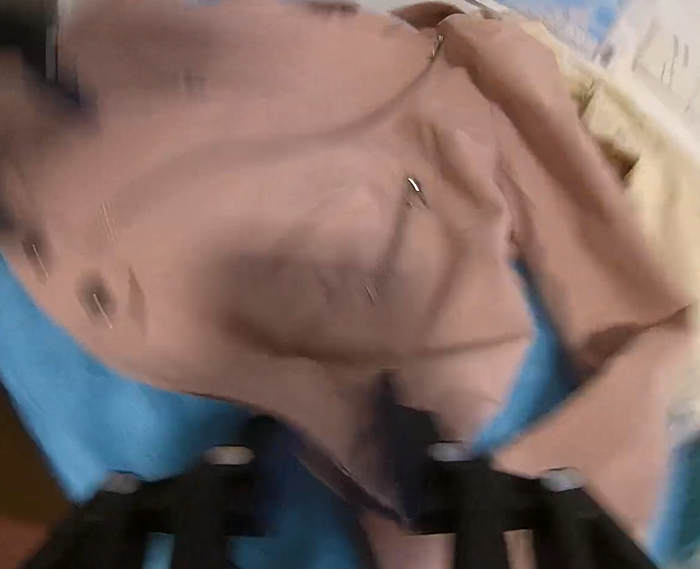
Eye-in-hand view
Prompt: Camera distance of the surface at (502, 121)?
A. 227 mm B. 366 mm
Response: A.

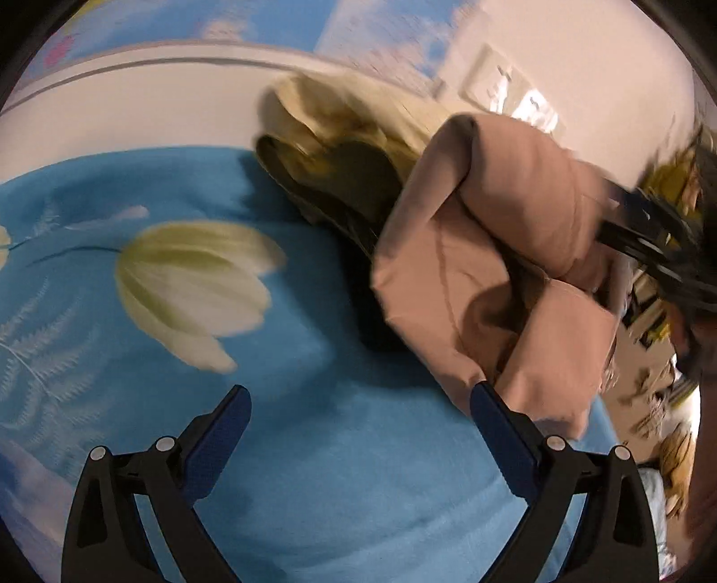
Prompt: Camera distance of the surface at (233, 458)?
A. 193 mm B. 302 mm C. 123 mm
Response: C.

